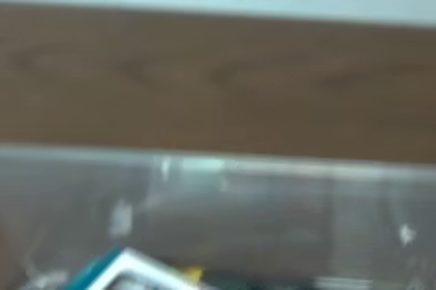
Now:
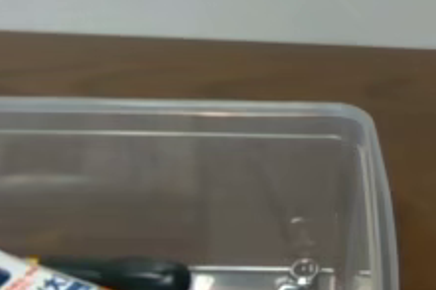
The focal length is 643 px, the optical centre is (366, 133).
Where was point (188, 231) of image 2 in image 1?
[319, 255]
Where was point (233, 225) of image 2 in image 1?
[358, 254]
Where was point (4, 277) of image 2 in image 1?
out of view
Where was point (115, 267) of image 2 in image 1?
[260, 284]
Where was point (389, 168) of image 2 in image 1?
out of view
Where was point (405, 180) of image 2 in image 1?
out of view
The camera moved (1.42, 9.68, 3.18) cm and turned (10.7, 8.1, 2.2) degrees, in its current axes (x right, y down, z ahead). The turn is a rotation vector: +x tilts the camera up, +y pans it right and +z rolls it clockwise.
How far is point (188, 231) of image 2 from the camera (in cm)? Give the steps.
Match in image 1: (319, 255)
Lens distortion: small
Without the rotation = (319, 255) rotated by (-10.7, -8.1, -2.2) degrees = (228, 394)
Disparity in y = 394 − 231 = 163 px
Pixels from centre = 394 − 133 = 261 px
Depth = (focal length × move down − pixels from centre × move ahead) / disparity = (643 × 9.68 − 261 × 3.18) / 163 = (6224.24 − 829.98) / 163 = 5394.26 / 163 = 33.1 cm
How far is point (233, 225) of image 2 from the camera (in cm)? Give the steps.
Match in image 1: (358, 254)
Lens distortion: small
Without the rotation = (358, 254) rotated by (-10.7, -8.1, -2.2) degrees = (270, 389)
Disparity in y = 389 − 225 = 164 px
Pixels from centre = 389 − 133 = 256 px
Depth = (focal length × move down − pixels from centre × move ahead) / disparity = (643 × 9.68 − 256 × 3.18) / 164 = (6224.24 − 814.08) / 164 = 5410.16 / 164 = 33.0 cm
